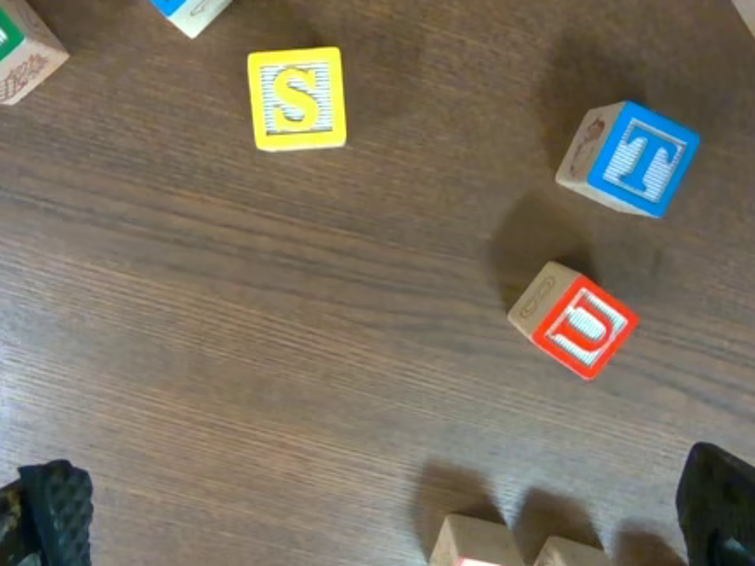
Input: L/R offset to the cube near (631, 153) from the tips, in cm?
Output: Probably 9.0 centimeters to the right.
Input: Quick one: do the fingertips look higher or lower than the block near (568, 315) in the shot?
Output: The fingertips are lower in the shot.
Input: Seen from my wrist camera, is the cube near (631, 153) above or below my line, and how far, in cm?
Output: 3.0 centimeters up relative to the gripper axis.
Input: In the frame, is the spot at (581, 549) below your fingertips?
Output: Yes.
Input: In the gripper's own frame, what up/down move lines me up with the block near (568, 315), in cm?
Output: You'd move 2.5 centimeters down.
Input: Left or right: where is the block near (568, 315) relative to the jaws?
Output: My answer: right.
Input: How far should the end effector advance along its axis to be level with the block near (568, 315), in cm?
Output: About 10.7 centimeters.
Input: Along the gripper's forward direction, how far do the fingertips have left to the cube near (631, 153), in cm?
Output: About 12.1 centimeters along the axis.
